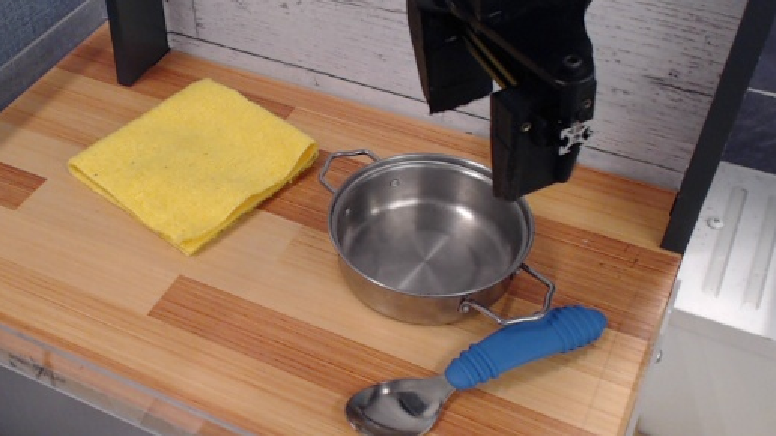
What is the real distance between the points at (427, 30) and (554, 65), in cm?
7.2
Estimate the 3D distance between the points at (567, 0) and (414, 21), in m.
0.064
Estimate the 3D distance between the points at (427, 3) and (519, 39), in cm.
5.7
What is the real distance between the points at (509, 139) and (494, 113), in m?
0.010
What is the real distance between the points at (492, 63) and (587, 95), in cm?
3.5
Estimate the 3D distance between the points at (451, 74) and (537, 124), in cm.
7.1
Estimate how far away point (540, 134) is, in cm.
28.2
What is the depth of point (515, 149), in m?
0.284
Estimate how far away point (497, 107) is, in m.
0.283
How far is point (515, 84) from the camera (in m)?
0.287
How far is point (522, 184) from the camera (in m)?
0.311
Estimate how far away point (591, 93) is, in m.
0.278
